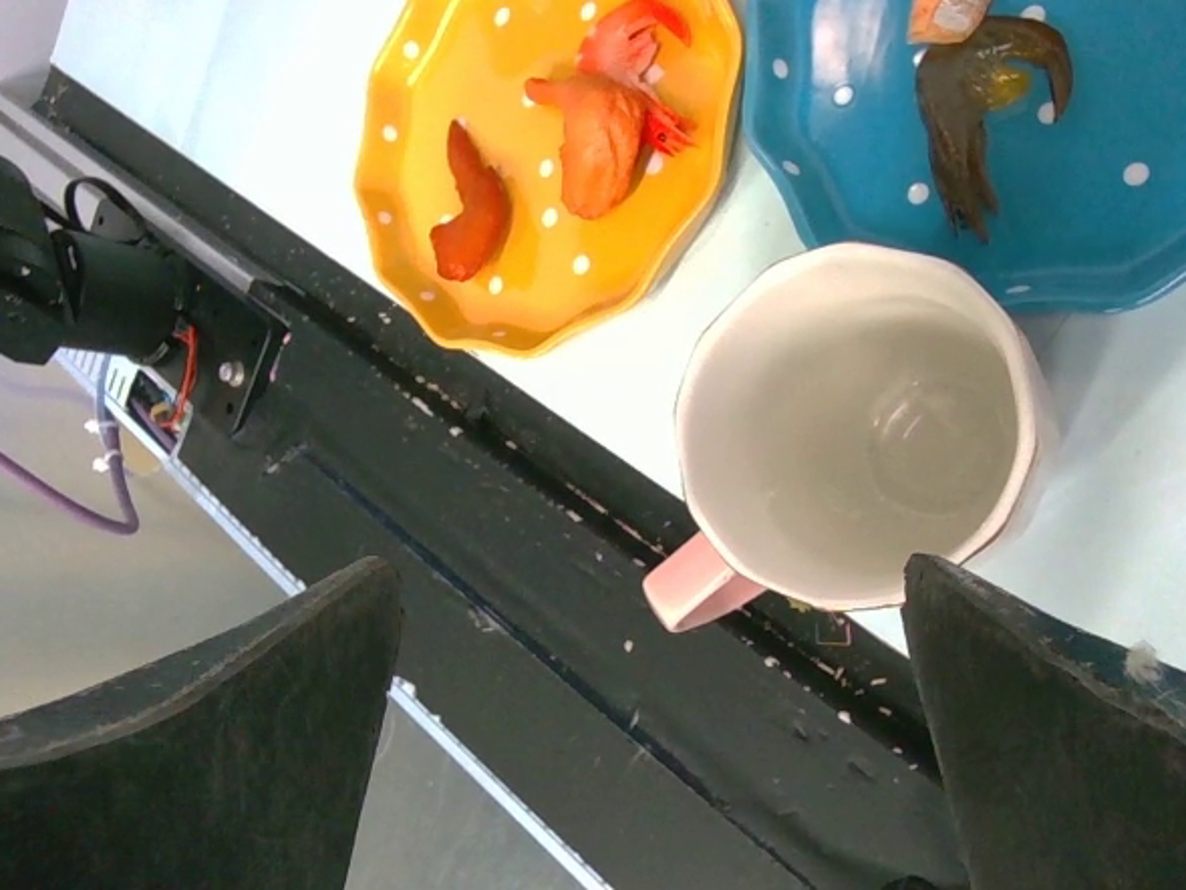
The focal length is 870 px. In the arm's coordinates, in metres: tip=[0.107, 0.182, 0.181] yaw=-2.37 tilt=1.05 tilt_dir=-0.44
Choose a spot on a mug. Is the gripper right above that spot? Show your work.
Mug: at (862, 403)
Where the gripper would land: (801, 565)
Gap right in the picture ≈ -0.007 m (measured parallel to the ground, though from here the point appears right of the landing spot)
Gap up in the picture ≈ 0.049 m
Picture right, in the arm's axes = (cos(yaw), sin(yaw)) = (cos(-2.37), sin(-2.37)) = (-0.717, -0.697)
Picture up, in the arm's axes = (-sin(yaw), cos(yaw)) = (0.697, -0.717)
Move = gap right × picture right + gap up × picture up = -0.007 × (-0.717, -0.697) + 0.049 × (0.697, -0.717) = (0.039, -0.030) m
New position = tip + move = (0.107, 0.182) + (0.039, -0.030) = (0.146, 0.152) m
Length of the move = √(0.039² + (-0.030)²) = 0.049 m
Lined up (within 0.02 m)? 0.049 ≥ 0.02, so no
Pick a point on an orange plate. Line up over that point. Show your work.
Orange plate: at (478, 41)
Where the gripper would land: (801, 565)
Gap right in the picture ≈ -0.186 m
Gap up in the picture ≈ 0.229 m
Picture right, in the arm's axes = (cos(yaw), sin(yaw)) = (cos(-2.37), sin(-2.37)) = (-0.717, -0.697)
Picture up, in the arm's axes = (-sin(yaw), cos(yaw)) = (0.697, -0.717)
Move = gap right × picture right + gap up × picture up = -0.186 × (-0.717, -0.697) + 0.229 × (0.697, -0.717) = (0.293, -0.035) m
New position = tip + move = (0.107, 0.182) + (0.293, -0.035) = (0.400, 0.147) m
Length of the move = √(0.293² + (-0.035)²) = 0.295 m
Lined up to begin with (within 0.02 m)? 0.295 ≥ 0.02, so no
